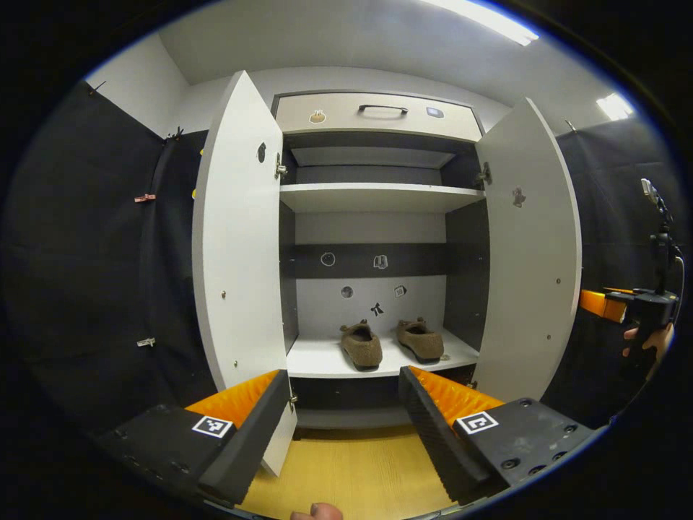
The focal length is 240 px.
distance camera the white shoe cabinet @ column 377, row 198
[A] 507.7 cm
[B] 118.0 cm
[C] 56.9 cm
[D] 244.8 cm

C

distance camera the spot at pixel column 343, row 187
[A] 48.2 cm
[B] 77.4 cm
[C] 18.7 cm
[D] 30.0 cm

A

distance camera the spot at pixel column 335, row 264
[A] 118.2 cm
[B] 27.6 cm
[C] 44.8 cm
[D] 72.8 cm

D

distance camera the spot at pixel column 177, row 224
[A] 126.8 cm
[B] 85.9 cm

B

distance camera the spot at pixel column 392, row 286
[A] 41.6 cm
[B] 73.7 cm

B

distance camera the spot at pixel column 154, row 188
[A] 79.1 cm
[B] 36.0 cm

A

